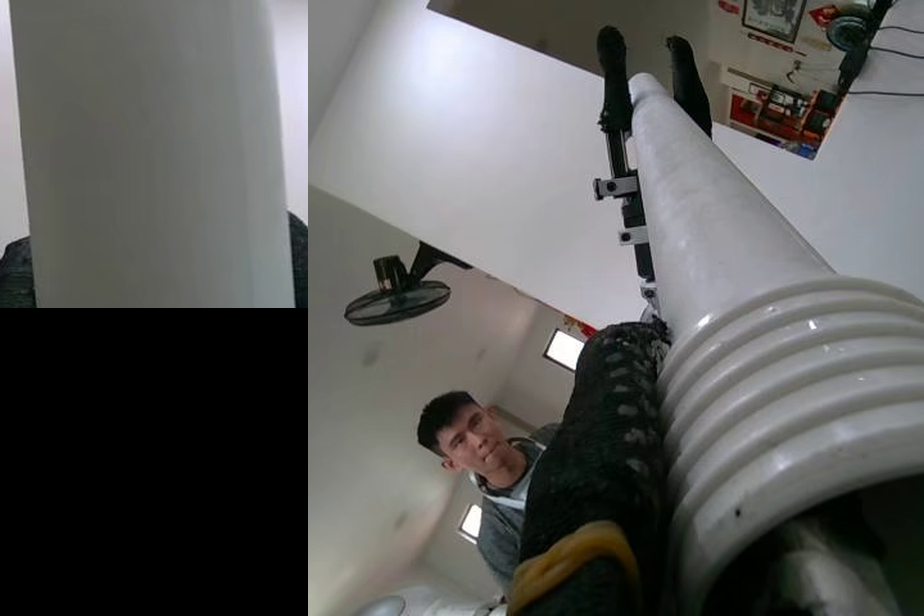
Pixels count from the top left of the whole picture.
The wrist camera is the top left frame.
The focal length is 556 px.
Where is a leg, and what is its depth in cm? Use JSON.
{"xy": [148, 176], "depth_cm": 5.9}
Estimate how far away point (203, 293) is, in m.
0.059
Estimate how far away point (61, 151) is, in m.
0.061
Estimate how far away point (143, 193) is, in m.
0.059
